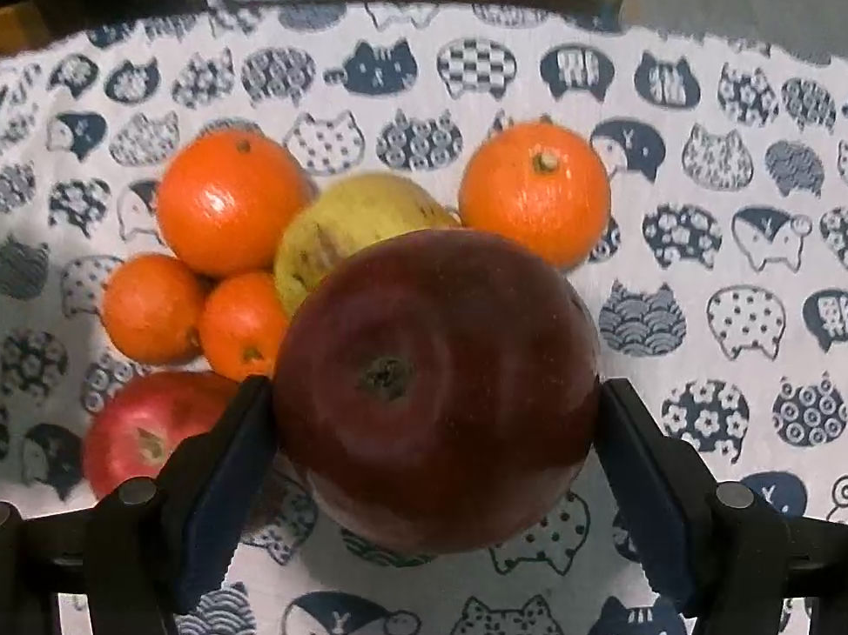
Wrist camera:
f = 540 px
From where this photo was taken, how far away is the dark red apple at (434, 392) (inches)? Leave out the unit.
3.4

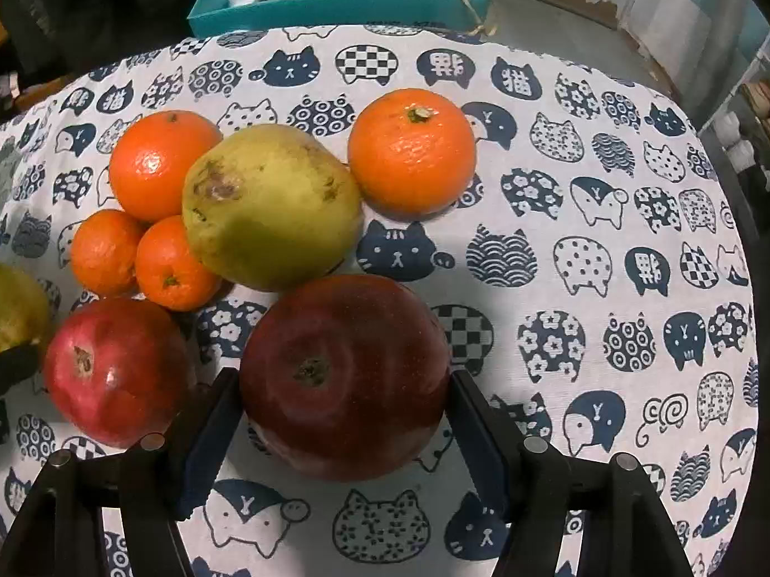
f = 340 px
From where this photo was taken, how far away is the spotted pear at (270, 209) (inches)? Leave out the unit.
4.2

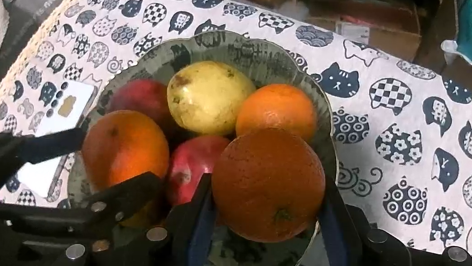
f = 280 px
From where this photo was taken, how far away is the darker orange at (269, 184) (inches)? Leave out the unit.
3.5

